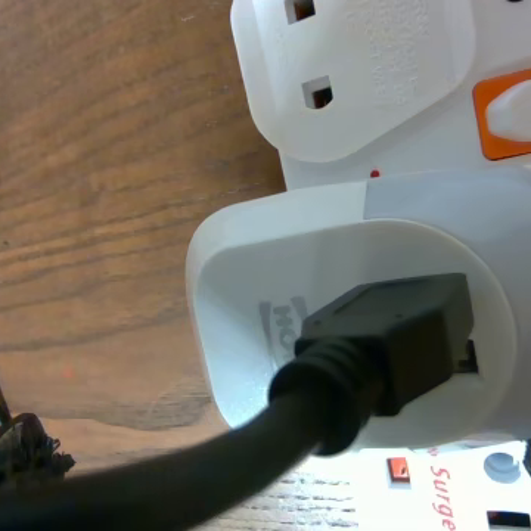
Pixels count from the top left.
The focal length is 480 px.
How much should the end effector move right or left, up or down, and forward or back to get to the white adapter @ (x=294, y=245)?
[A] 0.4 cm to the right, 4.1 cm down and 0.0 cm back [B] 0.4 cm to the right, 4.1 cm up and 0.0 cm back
B
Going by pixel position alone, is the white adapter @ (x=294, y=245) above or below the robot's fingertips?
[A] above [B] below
A
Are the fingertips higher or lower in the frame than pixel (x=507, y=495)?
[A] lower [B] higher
B
